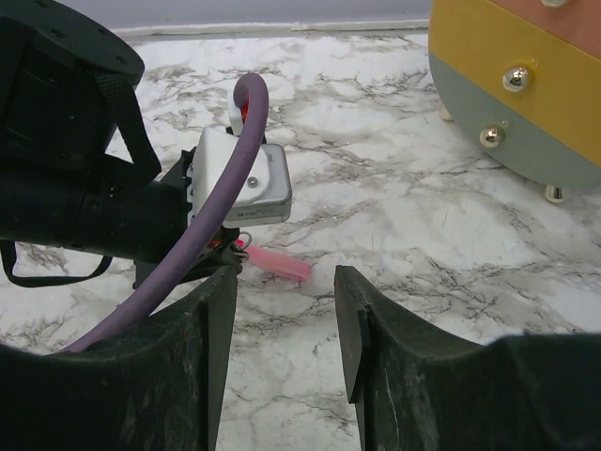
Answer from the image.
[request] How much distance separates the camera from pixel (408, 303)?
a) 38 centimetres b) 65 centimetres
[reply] a
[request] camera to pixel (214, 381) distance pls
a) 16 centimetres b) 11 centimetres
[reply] b
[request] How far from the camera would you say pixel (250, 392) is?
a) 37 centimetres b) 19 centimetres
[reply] a
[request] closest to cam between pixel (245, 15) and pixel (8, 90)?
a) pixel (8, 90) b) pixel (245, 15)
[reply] a
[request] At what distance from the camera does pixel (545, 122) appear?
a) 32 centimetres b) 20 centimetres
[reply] a
